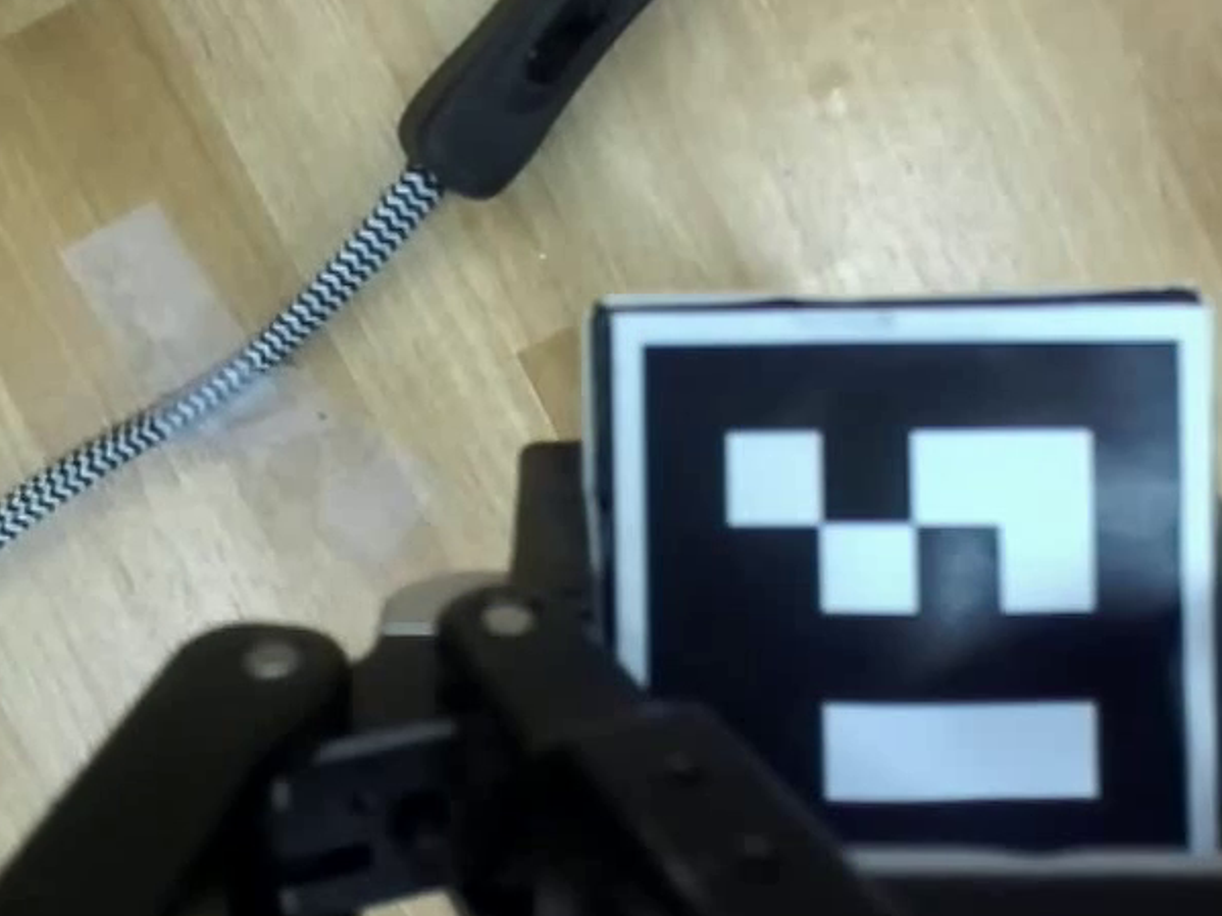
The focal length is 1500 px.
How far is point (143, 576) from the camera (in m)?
0.251
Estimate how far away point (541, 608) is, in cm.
12.4
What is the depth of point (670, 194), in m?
0.247
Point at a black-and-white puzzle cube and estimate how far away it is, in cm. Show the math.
Position in the image: (902, 478)
Edge pixels: (603, 577), (1215, 572)
Size in the image = √((1215 - 603)² + (577 - 572)²) = 612 px
Real size ≈ 5.5 cm
Distance = focal length × real size / size in the image = 1500 × 5.5 / 612 = 13.5 cm
